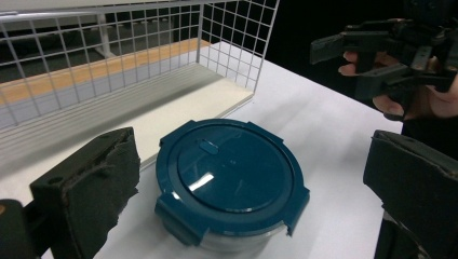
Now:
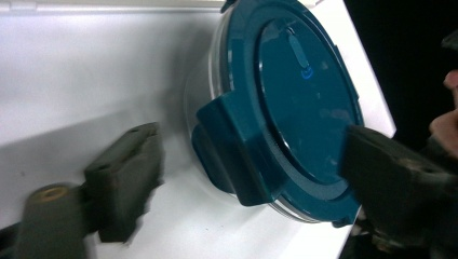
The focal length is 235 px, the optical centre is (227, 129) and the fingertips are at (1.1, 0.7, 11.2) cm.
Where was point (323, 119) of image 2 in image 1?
[241, 172]
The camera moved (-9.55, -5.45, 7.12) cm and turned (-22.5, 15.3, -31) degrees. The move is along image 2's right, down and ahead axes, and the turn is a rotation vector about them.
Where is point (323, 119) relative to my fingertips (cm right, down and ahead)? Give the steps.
Same point in image 1: (241, 172)
Lens distortion: small
Without the rotation = (241, 172) rotated by (22.5, -15.3, 31) degrees = (180, 66)
Shift in x = 180 - 323 = -143 px
Pixels from centre = 180 - 227 = -47 px
Depth = (focal length * move right - pixels from centre * move ahead) / shift = (235 * (-9.55) - (-47) * 7.12) / (-143) = (-2244.25 - (-334.64)) / (-143) = -1909.61 / (-143) = 13.4 cm
Right of the camera = (x - centre x) * depth / focal length = (323 - 227) * 13.4 / 235 = 5.5 cm
Down from the camera = (y - centre y) * depth / focal length = (119 - 129) * 13.4 / 235 = -0.6 cm
From the fingertips = (right, down, depth) - fingertips = (5.5, -0.6, 13.4) - (1.1, 0.7, 11.2) = (4.4, -1.3, 2.2) cm
Would closing now pinch that exact spot? no
